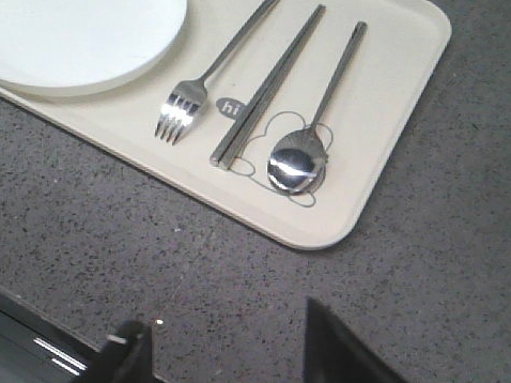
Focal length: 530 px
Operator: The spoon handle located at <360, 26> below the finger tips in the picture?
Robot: no
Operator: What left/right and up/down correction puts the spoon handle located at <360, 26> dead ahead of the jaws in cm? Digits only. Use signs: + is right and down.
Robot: (11.0, -6.0)
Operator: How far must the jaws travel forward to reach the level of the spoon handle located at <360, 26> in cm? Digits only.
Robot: 36.7
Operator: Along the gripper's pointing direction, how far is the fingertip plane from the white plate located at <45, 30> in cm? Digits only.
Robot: 33.3
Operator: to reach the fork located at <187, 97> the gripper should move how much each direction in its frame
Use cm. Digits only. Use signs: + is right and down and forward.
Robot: (-2.9, -1.5, 27.8)
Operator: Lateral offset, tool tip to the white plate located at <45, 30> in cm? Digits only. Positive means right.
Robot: -14.1
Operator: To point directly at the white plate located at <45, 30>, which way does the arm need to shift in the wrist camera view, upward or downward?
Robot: up
